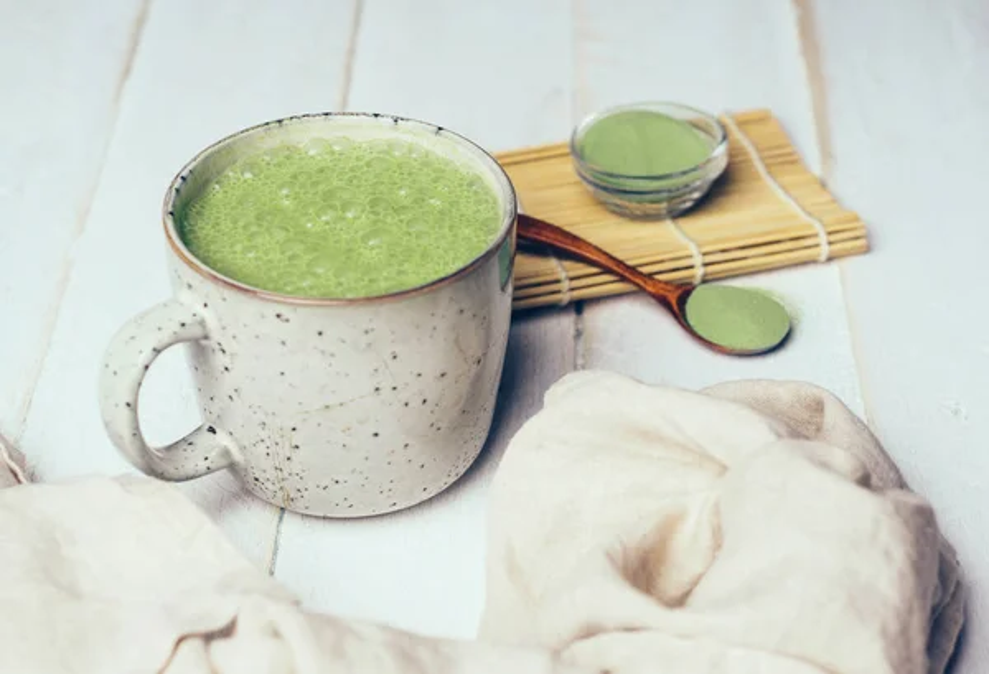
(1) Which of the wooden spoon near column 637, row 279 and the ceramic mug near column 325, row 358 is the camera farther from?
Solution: the wooden spoon
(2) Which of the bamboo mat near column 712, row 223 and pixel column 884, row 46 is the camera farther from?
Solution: pixel column 884, row 46
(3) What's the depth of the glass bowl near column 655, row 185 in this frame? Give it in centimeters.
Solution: approximately 72.4 cm
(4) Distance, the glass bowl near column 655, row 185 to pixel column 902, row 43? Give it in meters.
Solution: approximately 0.195 m
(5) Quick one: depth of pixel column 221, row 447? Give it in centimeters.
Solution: approximately 60.9 cm
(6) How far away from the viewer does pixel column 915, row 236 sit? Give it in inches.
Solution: approximately 29.1 in
